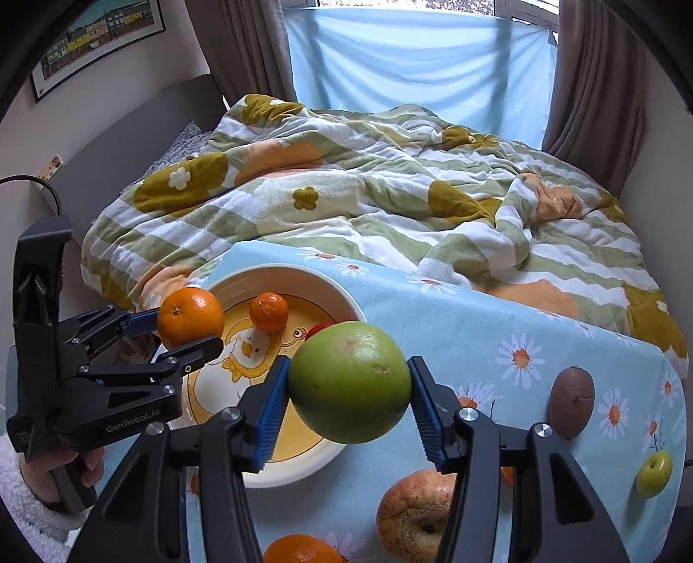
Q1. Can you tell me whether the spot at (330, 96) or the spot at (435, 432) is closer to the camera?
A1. The spot at (435, 432).

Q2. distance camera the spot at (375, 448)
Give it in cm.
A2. 18.5 cm from the camera.

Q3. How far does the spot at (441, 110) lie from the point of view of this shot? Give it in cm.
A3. About 102.1 cm.

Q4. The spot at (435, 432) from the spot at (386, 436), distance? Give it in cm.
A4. Straight line: 13.5 cm.

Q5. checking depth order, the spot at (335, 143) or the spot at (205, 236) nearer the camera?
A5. The spot at (205, 236) is nearer the lens.

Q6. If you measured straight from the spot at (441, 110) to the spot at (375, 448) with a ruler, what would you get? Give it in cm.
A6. It comes to 140.7 cm.

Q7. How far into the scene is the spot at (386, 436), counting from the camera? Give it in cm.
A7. I'd say 18.9 cm.

